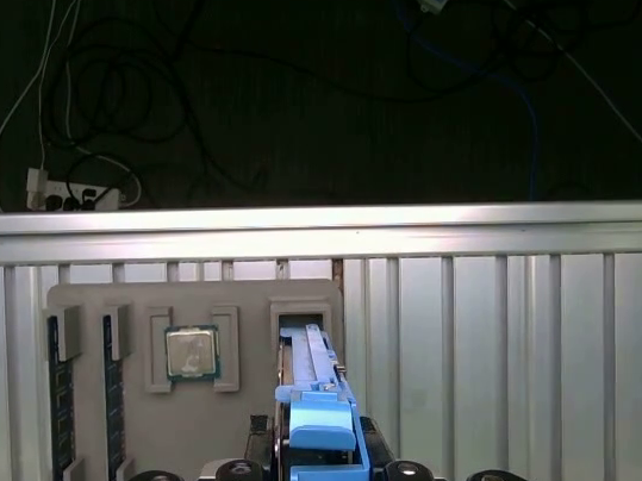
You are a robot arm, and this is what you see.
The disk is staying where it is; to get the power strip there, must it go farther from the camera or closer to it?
Closer.
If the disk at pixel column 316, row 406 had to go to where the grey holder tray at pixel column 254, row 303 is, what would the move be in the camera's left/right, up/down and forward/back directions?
Left by 3.2 centimetres, up by 1.0 centimetres and forward by 19.6 centimetres.
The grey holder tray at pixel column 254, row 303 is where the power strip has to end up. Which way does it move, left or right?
Right.
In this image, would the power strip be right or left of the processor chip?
Left.
